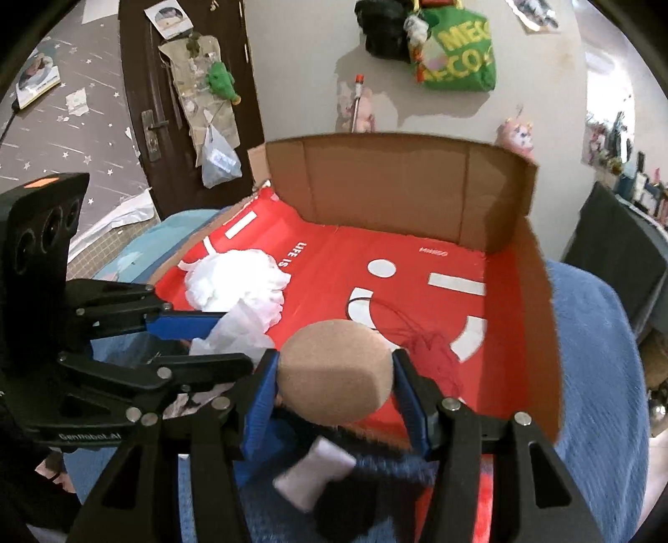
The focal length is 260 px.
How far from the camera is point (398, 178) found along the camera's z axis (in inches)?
11.12

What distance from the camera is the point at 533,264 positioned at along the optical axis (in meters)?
0.172

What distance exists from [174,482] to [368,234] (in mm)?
336

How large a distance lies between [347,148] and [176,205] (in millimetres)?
1122

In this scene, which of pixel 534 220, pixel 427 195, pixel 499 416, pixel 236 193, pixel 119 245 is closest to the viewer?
pixel 499 416

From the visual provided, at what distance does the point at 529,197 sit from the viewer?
0.198 m

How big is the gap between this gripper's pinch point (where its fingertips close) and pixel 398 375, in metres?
0.038

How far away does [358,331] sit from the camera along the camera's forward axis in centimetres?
11.7

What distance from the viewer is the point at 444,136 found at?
0.223m

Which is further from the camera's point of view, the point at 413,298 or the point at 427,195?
the point at 427,195

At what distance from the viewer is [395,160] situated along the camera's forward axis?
0.269 meters

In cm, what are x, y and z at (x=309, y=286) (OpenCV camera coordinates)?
(-2.7, -0.4, 27.5)

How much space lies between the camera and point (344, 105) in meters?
0.985

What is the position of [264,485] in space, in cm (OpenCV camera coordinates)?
(-4.8, 13.3, 13.2)

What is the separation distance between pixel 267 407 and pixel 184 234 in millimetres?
503

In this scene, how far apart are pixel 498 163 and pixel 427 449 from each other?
28.1cm

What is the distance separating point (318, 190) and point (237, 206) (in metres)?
0.115

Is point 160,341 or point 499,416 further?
point 160,341

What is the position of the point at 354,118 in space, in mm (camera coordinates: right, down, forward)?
(87, -763, 953)

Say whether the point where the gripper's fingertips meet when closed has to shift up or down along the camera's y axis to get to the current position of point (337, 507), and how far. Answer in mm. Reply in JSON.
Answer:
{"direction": "down", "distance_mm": 94}

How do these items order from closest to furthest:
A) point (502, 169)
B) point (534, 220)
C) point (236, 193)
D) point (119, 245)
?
1. point (502, 169)
2. point (119, 245)
3. point (534, 220)
4. point (236, 193)

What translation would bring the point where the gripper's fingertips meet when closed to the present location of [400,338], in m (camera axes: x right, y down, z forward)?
(0.055, 0.005, 0.082)

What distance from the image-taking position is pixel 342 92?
0.986m

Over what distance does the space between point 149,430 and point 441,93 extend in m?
1.249

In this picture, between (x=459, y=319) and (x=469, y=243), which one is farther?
(x=469, y=243)

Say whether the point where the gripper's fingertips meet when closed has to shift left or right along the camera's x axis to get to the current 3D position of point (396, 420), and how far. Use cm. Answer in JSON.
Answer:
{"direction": "right", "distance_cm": 4.2}

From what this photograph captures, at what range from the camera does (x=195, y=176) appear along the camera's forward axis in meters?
1.078
